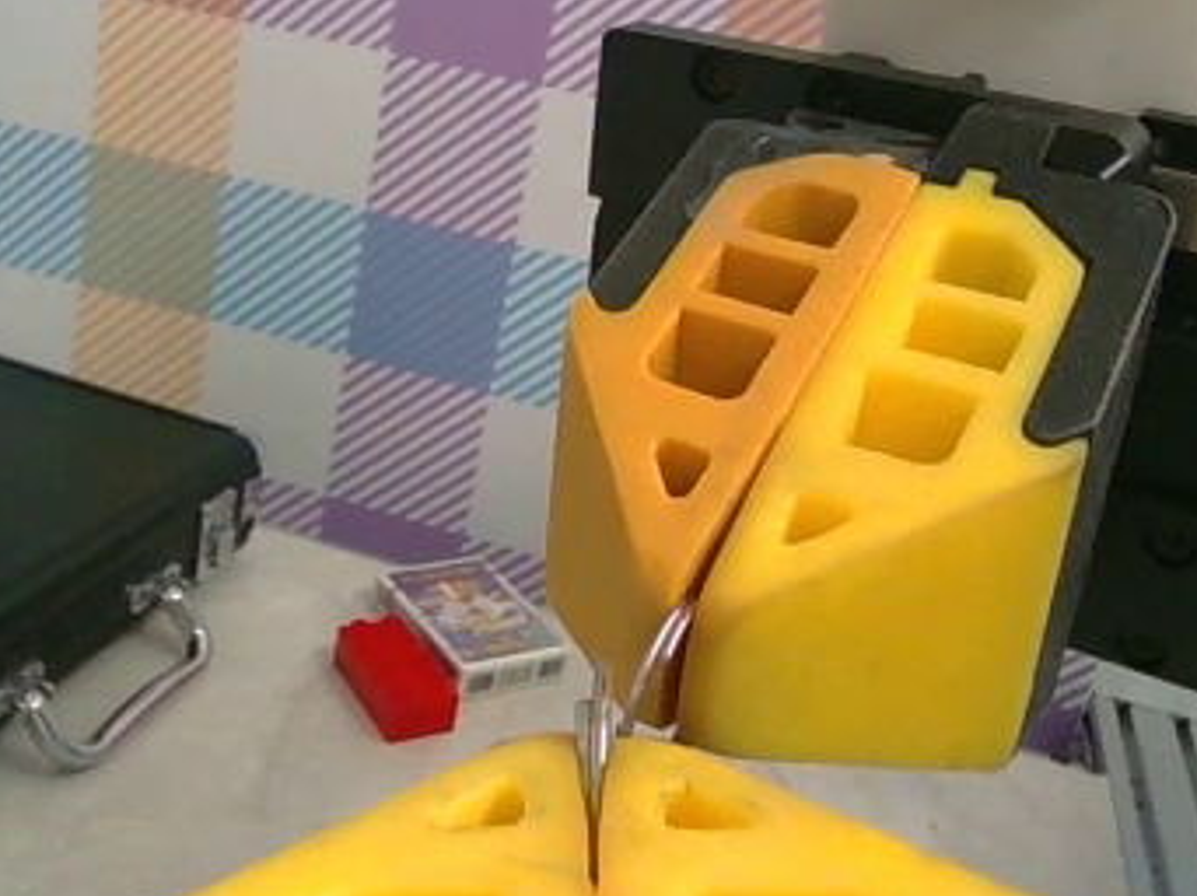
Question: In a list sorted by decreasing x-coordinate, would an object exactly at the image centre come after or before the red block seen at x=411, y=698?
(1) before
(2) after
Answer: 1

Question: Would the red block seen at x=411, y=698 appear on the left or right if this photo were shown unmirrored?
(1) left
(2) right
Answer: 1

